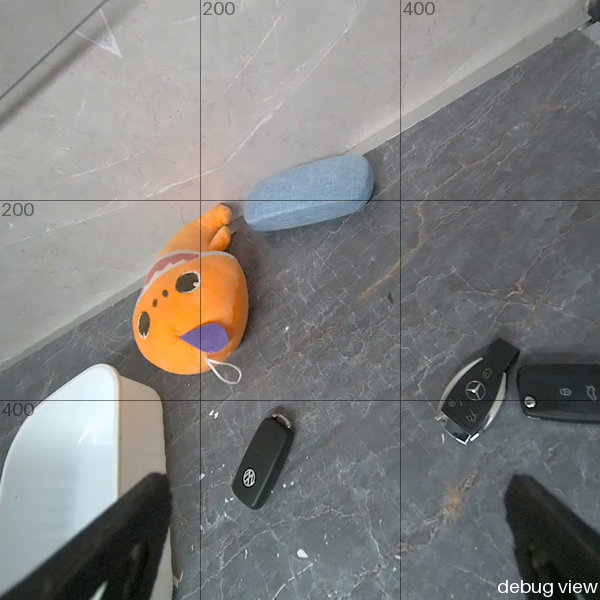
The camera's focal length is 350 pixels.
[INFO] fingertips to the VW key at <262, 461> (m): 0.22
